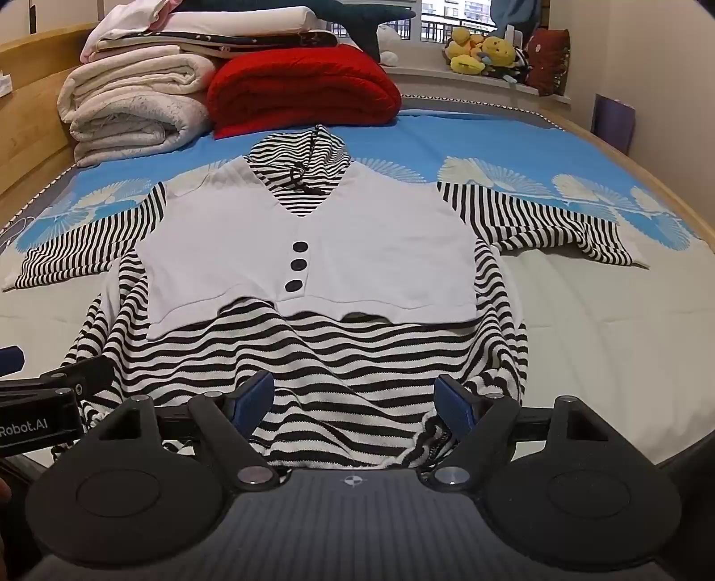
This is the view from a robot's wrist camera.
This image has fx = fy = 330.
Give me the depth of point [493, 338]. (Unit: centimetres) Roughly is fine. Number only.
27
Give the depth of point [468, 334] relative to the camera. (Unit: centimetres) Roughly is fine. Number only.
32
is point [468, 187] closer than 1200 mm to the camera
yes
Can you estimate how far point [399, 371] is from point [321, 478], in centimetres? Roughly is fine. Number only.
24
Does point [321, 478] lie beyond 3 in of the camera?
no
